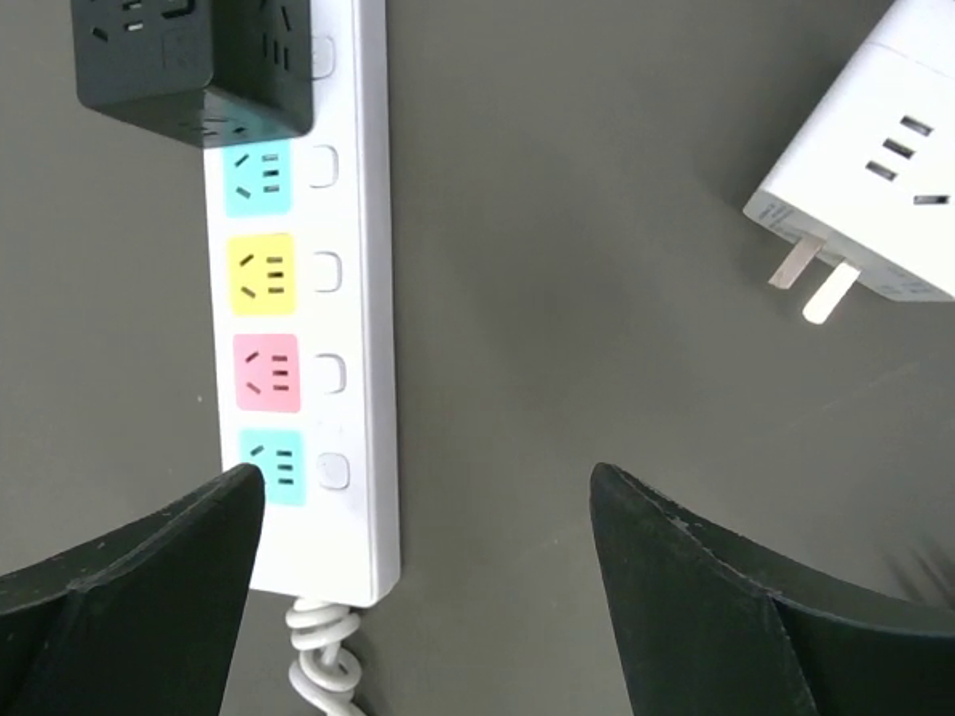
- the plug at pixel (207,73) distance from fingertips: 14.7 centimeters
